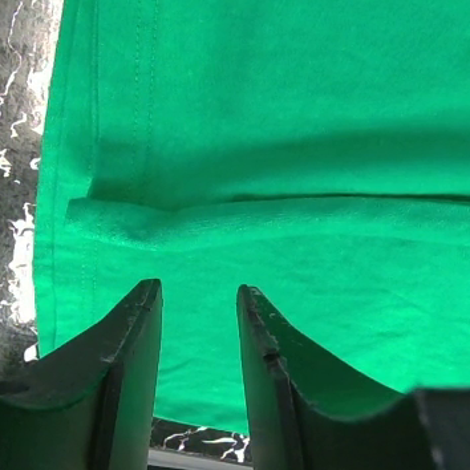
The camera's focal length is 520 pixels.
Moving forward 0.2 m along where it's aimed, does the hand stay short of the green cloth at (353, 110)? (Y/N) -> N
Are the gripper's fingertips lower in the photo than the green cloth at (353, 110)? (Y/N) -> Y
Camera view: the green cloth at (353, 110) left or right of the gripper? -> right
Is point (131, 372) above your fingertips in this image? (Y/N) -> N
